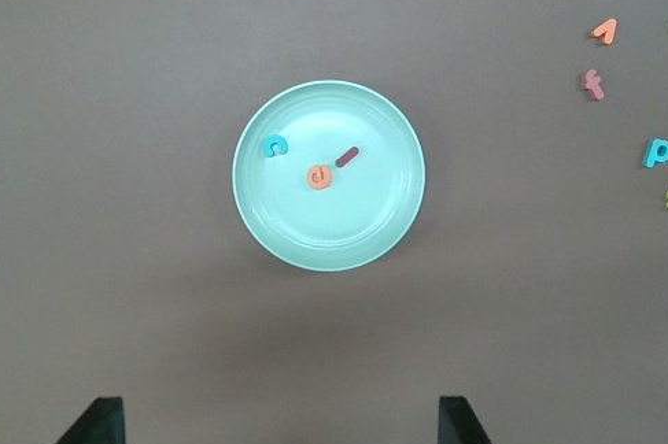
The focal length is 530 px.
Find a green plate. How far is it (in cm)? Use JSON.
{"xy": [285, 237], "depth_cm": 56.8}
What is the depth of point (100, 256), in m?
0.58
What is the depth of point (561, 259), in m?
0.59
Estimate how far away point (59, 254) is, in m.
0.57
